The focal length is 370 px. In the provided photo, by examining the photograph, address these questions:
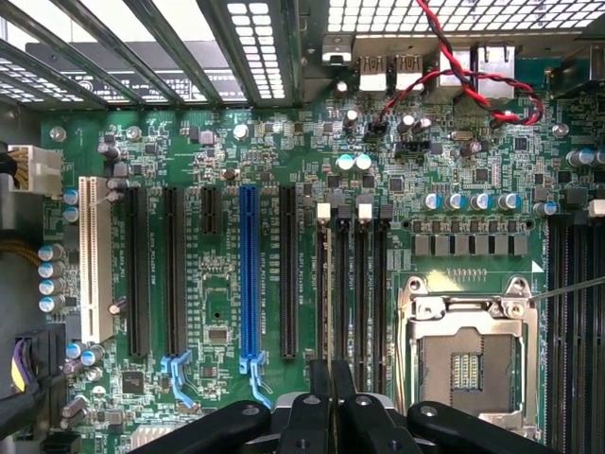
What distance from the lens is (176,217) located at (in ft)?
0.657

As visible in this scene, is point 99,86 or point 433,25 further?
point 99,86

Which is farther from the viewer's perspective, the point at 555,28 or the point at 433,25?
the point at 555,28

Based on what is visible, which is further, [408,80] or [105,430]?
[105,430]

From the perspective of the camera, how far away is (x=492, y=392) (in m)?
0.200

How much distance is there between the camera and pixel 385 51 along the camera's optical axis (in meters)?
0.176

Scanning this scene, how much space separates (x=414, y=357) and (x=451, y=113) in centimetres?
13.3

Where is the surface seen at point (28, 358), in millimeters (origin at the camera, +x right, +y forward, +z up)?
(-131, 177, -61)

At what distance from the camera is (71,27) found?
20.8cm

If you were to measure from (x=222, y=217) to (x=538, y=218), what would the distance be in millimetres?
171

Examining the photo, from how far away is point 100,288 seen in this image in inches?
7.57

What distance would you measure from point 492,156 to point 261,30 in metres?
0.143

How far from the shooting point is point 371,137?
7.89 inches

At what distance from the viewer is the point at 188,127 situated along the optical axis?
202 mm

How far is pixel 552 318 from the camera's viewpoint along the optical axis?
0.199 metres

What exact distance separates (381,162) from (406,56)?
5.3 cm

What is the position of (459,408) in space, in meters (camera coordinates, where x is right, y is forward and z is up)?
(0.086, 0.200, -0.096)

